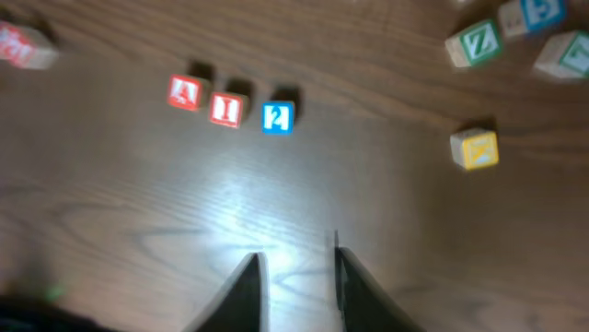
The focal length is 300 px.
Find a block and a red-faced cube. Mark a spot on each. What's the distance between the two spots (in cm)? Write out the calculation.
Block: pixel (473, 143), depth: about 28.3 cm
Red-faced cube: pixel (230, 104), depth: about 29.6 cm
Gap in the image plane: about 23.7 cm
Depth gap = 29.6 - 28.3 = 1.3 cm
Total distance = sqrt(gap in the image plane^2 + depth gap^2) = sqrt(23.7^2 + 1.3^2) = 23.7 cm
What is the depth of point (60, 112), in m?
0.348
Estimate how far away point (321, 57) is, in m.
0.304
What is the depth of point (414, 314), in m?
0.378
